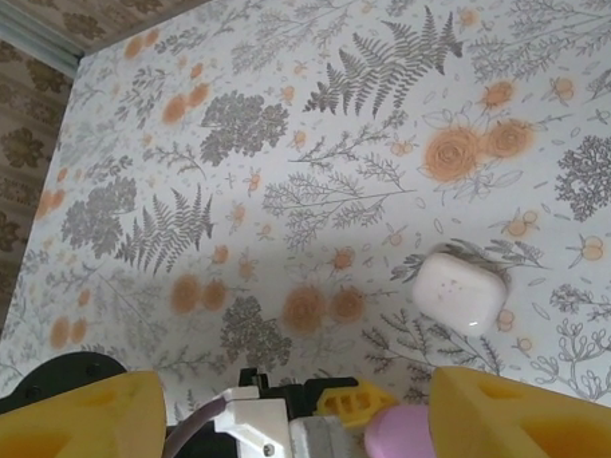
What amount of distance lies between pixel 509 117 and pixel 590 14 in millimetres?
92

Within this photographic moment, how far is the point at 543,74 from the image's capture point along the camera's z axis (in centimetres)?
37.7

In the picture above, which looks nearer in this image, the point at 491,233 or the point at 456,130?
the point at 491,233

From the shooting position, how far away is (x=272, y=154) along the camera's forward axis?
20.15 inches

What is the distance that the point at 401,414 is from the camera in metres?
0.322

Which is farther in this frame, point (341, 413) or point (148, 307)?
point (148, 307)

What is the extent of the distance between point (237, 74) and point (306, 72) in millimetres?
100

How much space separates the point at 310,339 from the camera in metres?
0.429

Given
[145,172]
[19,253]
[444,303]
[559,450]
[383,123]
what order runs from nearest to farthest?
[559,450]
[444,303]
[383,123]
[145,172]
[19,253]

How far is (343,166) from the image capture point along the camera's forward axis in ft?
1.504

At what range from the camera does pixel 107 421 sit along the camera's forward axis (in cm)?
7.3

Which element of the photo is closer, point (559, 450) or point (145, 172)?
point (559, 450)

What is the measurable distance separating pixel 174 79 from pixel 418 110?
13.96 inches

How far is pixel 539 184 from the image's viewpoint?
1.176 ft

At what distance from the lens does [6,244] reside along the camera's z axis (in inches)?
31.33

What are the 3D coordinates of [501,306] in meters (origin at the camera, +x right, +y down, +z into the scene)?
(0.126, 0.049, 0.342)

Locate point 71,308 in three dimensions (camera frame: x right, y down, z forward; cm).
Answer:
(-28.5, 9.7, 63.5)

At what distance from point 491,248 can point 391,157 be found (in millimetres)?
114

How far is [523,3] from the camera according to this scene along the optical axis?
40.1 centimetres

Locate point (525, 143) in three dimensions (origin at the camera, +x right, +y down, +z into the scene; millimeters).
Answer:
(156, -61, 371)

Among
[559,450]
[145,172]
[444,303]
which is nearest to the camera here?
[559,450]

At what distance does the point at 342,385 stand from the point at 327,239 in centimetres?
14.7

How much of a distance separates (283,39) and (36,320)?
474 mm
